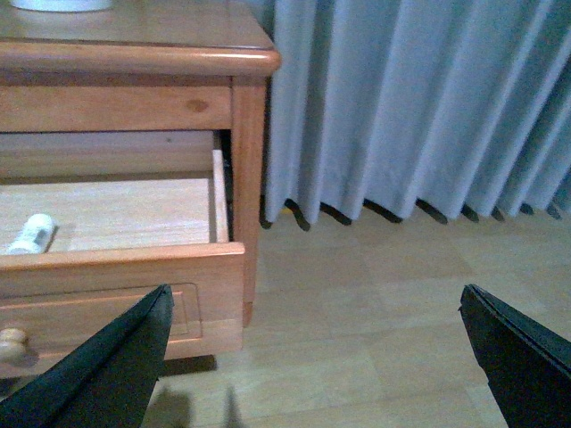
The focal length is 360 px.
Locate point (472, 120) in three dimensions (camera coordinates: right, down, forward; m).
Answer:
(0.453, -0.237, 0.856)

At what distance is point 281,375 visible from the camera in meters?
0.634

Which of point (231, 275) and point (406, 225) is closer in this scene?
point (231, 275)

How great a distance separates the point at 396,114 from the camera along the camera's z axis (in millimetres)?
838

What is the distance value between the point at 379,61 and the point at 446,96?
0.578ft

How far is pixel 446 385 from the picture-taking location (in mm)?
651

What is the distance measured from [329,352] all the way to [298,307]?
11.8 centimetres

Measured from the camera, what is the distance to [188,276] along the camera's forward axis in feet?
0.939

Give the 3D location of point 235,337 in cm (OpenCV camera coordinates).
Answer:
(-5.0, 11.9, 35.3)

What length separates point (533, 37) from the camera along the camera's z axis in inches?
28.36

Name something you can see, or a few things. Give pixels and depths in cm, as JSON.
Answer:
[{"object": "round knob", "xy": [13, 341], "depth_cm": 28.1}, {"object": "small white medicine bottle", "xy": [31, 233], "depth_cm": 38.3}]

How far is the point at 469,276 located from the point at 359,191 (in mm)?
349

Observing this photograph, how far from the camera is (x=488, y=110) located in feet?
2.679

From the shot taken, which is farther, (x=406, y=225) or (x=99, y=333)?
(x=406, y=225)

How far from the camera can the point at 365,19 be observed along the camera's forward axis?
2.292 feet

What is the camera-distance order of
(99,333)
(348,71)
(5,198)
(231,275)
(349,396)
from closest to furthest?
1. (99,333)
2. (231,275)
3. (5,198)
4. (349,396)
5. (348,71)

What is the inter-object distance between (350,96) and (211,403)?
0.672 m

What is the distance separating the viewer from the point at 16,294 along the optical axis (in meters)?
0.262
